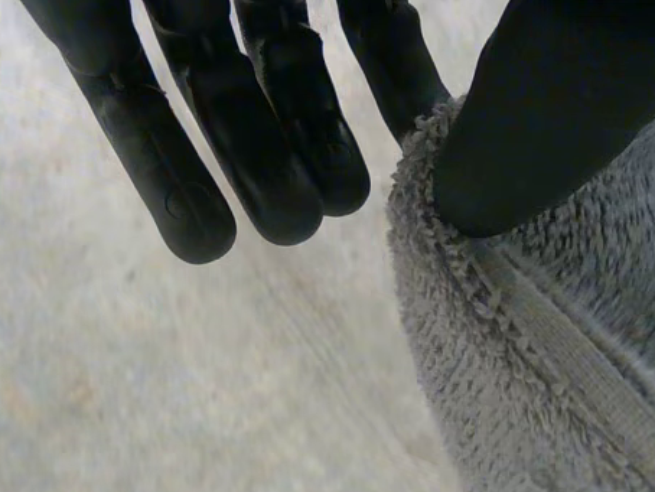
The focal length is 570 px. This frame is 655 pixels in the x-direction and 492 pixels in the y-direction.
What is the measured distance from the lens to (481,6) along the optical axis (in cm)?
90.2

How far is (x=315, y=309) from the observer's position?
719 millimetres

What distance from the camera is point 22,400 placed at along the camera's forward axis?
61.4 cm

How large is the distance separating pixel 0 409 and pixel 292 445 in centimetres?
31.8

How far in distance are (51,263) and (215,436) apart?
27.2 cm

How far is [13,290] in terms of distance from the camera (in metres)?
0.636

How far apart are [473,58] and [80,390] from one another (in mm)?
719

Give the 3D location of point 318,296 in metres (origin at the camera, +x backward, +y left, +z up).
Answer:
(-0.724, 0.011, -0.064)

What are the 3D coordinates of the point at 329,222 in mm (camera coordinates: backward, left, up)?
(-752, -3, 30)

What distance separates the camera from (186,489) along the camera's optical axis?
0.634m

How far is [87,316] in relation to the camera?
0.650 metres

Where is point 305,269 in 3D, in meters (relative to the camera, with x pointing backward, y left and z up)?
(-0.728, 0.028, -0.030)

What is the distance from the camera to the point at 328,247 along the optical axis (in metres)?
0.743

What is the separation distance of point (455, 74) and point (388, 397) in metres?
0.491

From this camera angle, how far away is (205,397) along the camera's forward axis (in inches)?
26.05

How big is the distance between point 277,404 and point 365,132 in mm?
387

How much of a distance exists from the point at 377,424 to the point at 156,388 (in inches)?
10.61

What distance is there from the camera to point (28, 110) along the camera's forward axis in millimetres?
682
